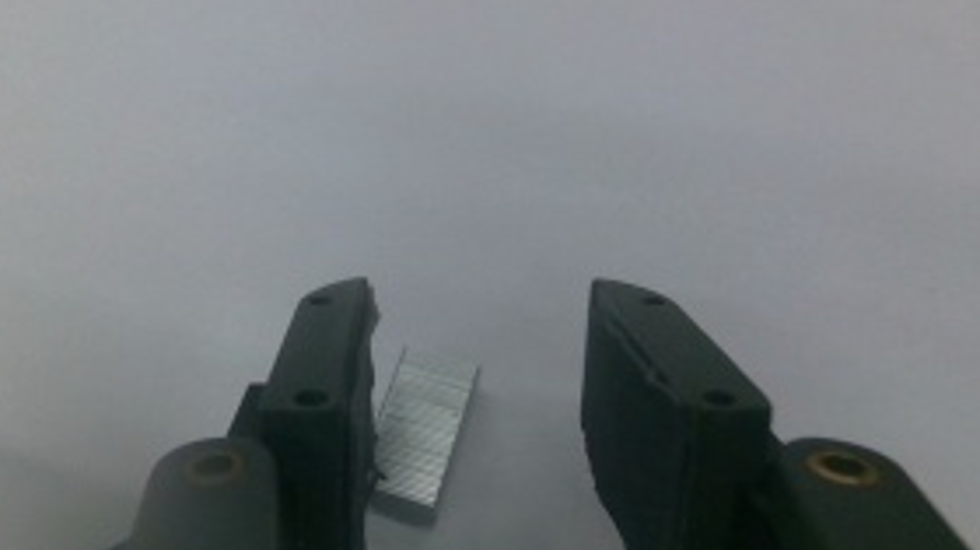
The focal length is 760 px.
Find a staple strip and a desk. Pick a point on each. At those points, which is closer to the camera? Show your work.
Staple strip: pixel (425, 429), depth ≈ 11.7 cm
Desk: pixel (110, 85), depth ≈ 16.9 cm
Compare the depths: 11.7 < 16.9
Closer: staple strip
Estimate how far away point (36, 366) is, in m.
0.132
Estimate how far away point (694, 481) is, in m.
0.068
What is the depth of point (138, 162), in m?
0.156
